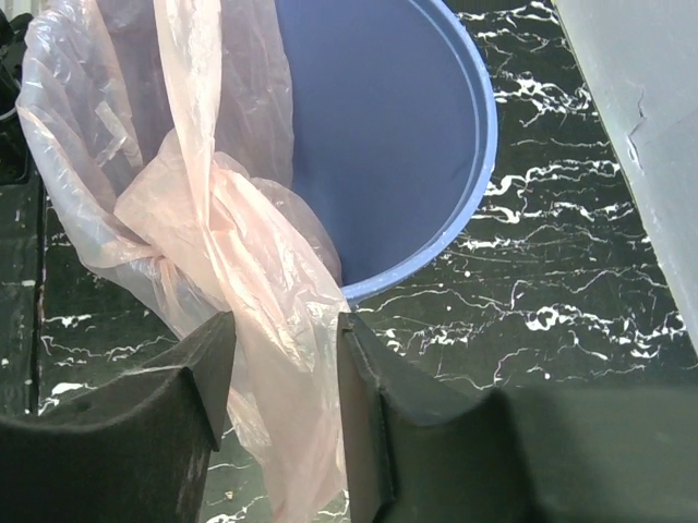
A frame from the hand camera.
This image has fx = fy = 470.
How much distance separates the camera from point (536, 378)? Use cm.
52.1 centimeters
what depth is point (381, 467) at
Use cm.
6.7 centimeters
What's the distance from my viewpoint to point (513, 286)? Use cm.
55.5 centimeters
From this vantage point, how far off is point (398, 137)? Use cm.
35.2 centimeters
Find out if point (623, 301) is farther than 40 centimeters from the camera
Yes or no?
yes
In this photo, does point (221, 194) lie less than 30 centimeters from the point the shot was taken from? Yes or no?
yes
